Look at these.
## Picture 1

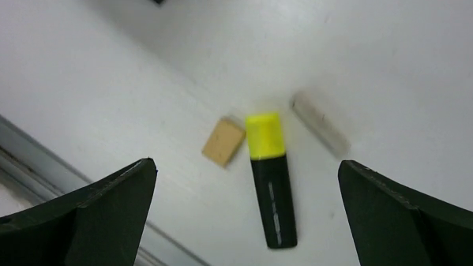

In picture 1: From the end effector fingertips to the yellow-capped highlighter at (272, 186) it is 0.09 meters.
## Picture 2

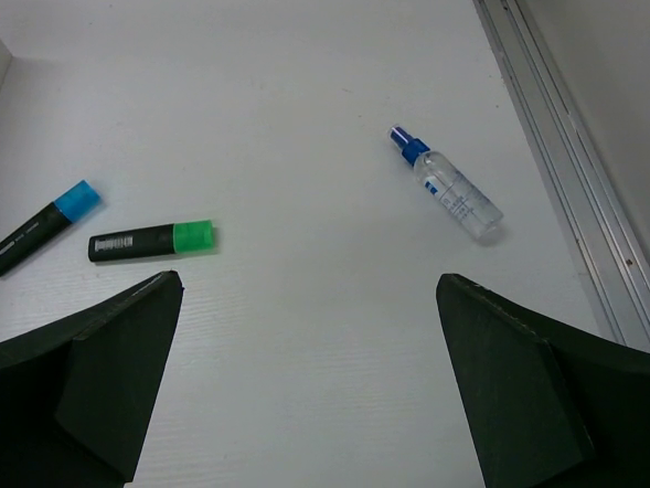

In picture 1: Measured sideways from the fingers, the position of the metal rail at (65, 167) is 0.16 meters to the left.
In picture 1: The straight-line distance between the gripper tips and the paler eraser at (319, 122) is 0.09 meters.
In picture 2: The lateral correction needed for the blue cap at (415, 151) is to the right.
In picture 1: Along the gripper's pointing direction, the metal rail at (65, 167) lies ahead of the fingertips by 0.07 meters.
